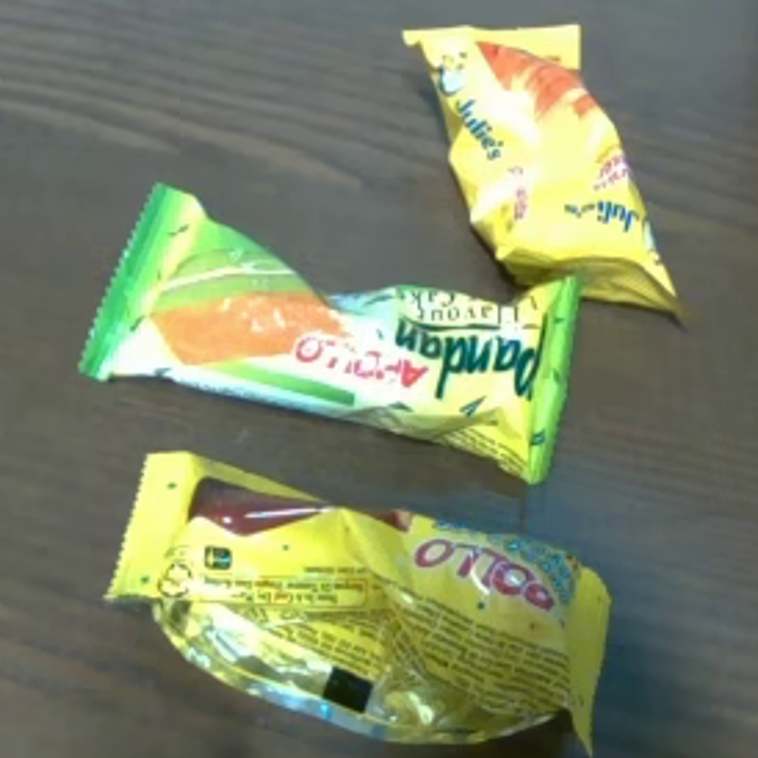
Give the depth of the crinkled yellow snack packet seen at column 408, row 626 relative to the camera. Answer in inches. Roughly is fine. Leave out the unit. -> 7
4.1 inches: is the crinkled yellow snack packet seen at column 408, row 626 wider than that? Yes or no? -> no
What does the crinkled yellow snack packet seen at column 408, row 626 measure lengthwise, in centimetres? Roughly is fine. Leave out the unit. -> 10
